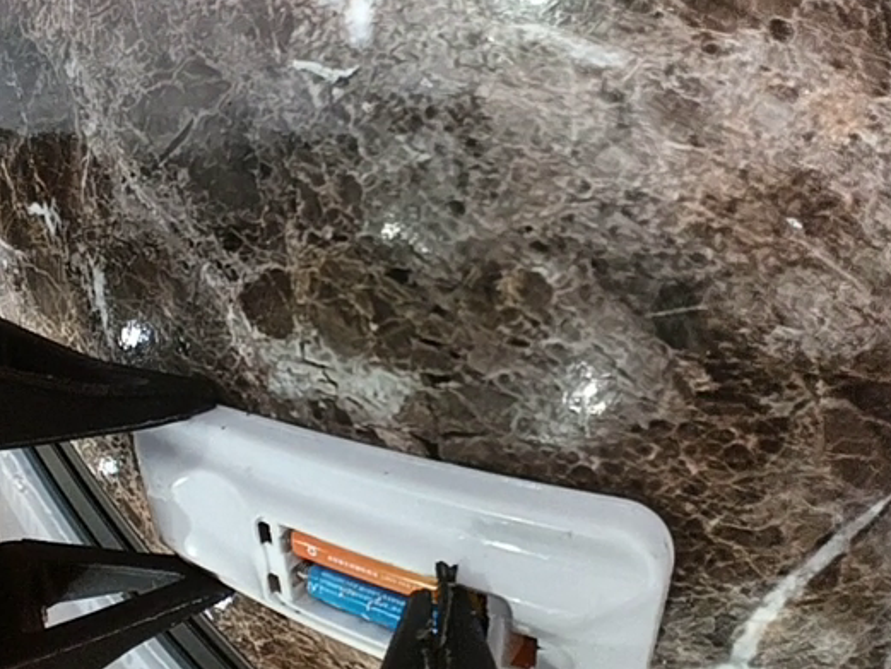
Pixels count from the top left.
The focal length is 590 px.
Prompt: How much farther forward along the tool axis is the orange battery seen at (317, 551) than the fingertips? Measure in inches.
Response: The axial distance from the jaws to the orange battery seen at (317, 551) is 0.6 in.

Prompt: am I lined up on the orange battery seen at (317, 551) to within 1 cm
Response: no

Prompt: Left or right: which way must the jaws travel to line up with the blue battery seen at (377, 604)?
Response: Measured against the claw, the blue battery seen at (377, 604) lies left.

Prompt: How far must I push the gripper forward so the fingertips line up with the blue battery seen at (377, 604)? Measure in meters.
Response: The fingertips would draw even with the blue battery seen at (377, 604) after a forward move of 0.008 m.

